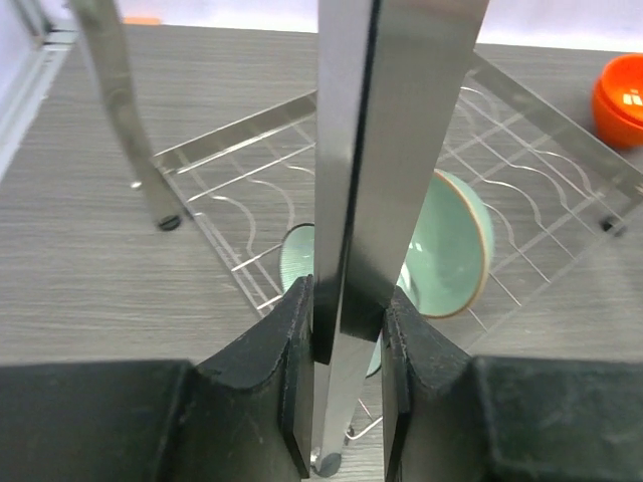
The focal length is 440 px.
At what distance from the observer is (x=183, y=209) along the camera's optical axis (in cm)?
44.3

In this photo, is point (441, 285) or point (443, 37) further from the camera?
point (441, 285)

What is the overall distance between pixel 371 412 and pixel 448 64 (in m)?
0.320

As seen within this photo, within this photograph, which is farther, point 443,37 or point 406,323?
point 406,323

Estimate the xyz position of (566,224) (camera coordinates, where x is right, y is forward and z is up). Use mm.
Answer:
(261, 443, 18)

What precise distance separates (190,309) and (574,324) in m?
0.346

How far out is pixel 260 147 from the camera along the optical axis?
49.4 cm

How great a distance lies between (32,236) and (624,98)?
66.2cm

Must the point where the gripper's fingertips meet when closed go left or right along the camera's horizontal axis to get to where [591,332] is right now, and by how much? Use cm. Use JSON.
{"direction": "right", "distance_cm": 23.8}

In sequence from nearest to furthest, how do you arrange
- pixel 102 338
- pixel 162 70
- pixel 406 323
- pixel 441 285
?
pixel 406 323
pixel 441 285
pixel 102 338
pixel 162 70

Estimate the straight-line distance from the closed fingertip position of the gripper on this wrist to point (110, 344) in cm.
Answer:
28.9

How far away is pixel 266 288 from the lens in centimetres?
39.6

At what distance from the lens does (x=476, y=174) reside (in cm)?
47.9

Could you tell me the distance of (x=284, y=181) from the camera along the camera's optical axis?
46.6cm

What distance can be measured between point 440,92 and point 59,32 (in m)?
0.726

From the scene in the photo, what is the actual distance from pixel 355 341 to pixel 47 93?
1.830 feet

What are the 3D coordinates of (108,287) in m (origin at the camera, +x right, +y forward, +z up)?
(-0.186, 0.394, -0.041)

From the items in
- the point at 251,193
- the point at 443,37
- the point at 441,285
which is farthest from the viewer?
the point at 251,193

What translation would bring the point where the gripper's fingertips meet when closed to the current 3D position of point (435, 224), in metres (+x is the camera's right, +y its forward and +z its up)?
(0.076, 0.167, 0.031)

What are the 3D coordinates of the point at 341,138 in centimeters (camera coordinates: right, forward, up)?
(0.3, 7.3, 1.7)

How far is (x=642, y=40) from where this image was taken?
0.636 m

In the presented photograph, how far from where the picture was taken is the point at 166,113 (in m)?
0.519

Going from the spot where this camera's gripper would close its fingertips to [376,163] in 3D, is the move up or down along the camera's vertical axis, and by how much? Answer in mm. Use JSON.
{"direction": "up", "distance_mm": 32}

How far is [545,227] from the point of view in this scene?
0.440 m

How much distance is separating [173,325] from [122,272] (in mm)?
74

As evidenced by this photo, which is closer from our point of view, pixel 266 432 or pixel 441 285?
pixel 266 432

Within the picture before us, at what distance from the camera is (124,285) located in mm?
395
